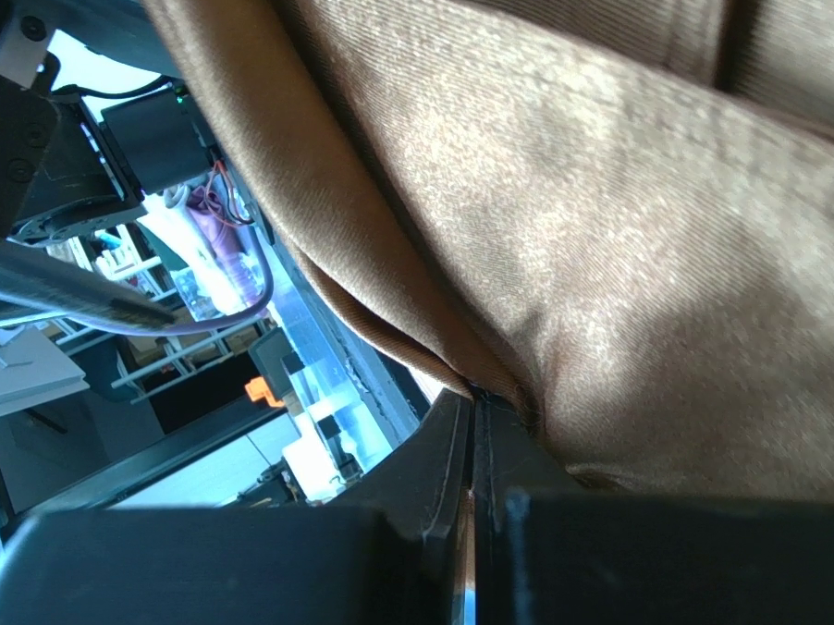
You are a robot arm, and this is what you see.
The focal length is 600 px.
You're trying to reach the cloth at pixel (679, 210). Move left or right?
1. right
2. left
1. right
